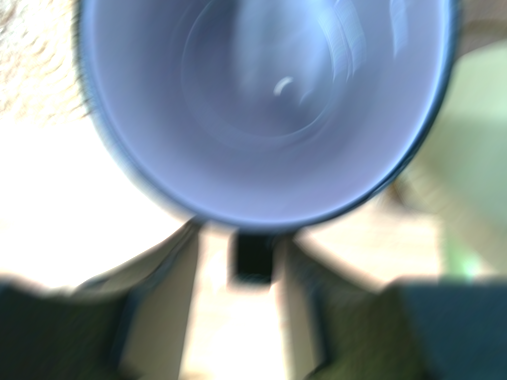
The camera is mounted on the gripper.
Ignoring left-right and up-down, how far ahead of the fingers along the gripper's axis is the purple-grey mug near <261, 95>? 4.9 cm
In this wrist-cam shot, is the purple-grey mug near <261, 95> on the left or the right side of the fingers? Right
